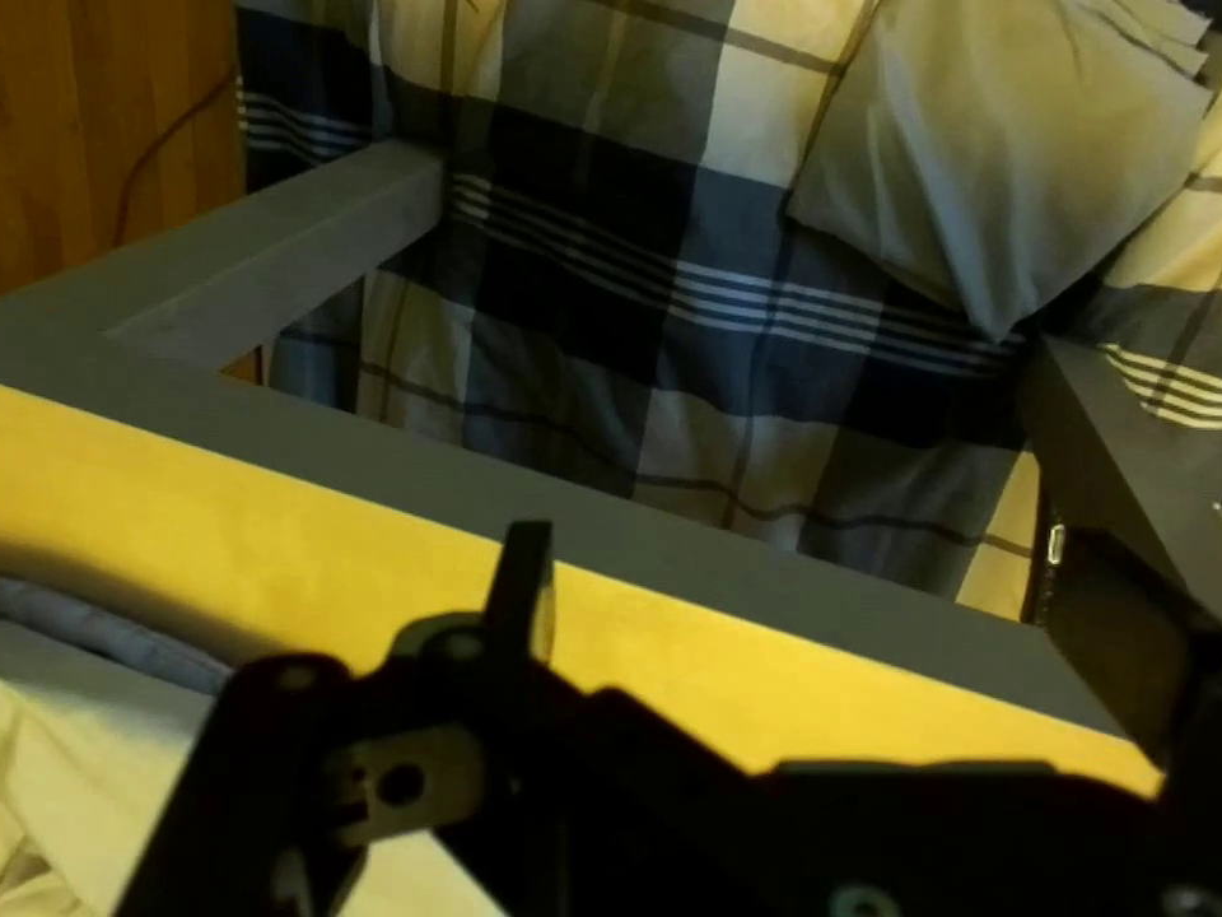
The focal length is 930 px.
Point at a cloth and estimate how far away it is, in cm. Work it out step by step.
Location: (1008, 122)
Endpoints: (857, 52), (1155, 208)
Size in pixels = sqrt((1155 - 857)^2 + (208 - 52)^2) = 336 px
Actual size: about 21.3 cm
Distance from the camera = focal length * actual size / size in pixels = 930 * 21.3 / 336 = 59.0 cm
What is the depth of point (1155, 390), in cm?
67.7
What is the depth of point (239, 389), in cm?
34.7
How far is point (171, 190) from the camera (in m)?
1.492
